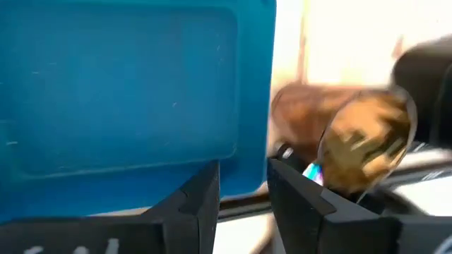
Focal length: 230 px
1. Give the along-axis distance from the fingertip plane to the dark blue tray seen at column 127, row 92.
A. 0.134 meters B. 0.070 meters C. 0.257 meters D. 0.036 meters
A
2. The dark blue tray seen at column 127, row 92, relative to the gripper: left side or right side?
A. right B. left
B
